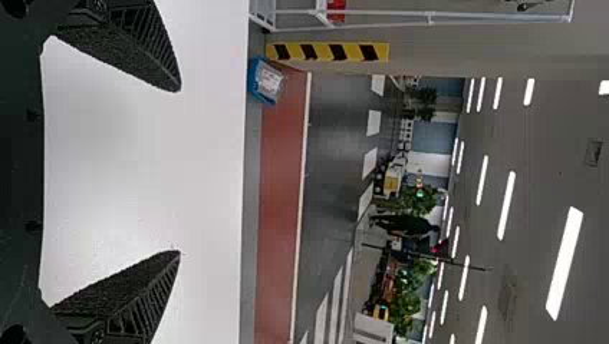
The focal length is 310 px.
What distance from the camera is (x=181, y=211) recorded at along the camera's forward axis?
331 millimetres

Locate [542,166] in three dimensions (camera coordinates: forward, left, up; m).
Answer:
(4.278, -3.299, 0.052)

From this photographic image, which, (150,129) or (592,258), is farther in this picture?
(592,258)

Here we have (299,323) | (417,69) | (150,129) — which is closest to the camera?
(150,129)

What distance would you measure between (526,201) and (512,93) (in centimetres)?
266.3

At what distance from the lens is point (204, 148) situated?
1.150ft

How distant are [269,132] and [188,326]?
2038mm

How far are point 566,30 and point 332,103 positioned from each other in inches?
101.68

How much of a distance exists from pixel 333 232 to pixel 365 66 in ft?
10.335

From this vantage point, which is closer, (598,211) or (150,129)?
(150,129)

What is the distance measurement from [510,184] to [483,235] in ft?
6.367

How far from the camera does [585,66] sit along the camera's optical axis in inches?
65.92

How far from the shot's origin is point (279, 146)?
2556 mm

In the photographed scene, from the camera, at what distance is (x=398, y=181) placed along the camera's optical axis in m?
8.541

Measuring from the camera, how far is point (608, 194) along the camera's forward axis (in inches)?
109.73

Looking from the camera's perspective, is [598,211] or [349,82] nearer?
[598,211]

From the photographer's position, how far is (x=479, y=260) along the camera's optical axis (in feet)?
22.725

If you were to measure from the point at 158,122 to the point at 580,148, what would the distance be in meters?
4.399

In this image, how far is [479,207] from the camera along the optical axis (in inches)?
303.02

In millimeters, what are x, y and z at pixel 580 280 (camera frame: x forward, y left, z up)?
(3004, -2692, -1071)

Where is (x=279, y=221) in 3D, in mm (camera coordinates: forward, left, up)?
(2781, 226, -454)

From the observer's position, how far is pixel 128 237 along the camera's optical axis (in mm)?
271

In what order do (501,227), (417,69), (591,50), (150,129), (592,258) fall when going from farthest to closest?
(501,227), (592,258), (417,69), (591,50), (150,129)
